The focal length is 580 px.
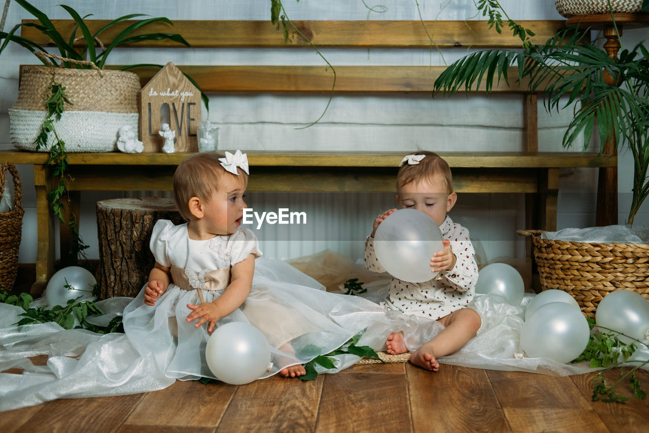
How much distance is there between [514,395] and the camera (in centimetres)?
130

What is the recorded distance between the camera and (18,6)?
98.3 inches

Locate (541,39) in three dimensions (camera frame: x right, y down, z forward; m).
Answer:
(0.89, -0.73, 2.41)

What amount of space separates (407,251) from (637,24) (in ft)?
4.94

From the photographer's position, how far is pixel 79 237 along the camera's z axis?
246 cm

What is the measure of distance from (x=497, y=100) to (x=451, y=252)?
123 centimetres

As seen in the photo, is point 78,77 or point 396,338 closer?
point 396,338

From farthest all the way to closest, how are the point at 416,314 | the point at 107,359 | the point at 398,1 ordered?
the point at 398,1, the point at 416,314, the point at 107,359

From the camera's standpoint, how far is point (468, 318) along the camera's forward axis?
1581mm

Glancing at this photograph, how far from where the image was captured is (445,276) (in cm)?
161

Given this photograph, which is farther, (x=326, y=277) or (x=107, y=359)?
(x=326, y=277)

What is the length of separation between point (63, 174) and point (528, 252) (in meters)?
1.93

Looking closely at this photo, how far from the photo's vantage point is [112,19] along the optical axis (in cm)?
248

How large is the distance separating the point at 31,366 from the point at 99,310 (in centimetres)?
40

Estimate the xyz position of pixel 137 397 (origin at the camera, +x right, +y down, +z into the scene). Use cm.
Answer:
(-41, 39, 127)

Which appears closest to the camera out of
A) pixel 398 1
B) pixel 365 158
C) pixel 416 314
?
pixel 416 314

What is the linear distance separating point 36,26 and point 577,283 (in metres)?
2.09

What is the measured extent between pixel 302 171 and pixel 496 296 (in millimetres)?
832

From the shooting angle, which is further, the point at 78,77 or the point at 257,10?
the point at 257,10

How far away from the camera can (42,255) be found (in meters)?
2.21

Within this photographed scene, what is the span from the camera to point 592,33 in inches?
96.2

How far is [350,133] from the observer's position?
2555 millimetres

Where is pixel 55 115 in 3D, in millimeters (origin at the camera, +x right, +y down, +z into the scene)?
(-955, -358, 2072)
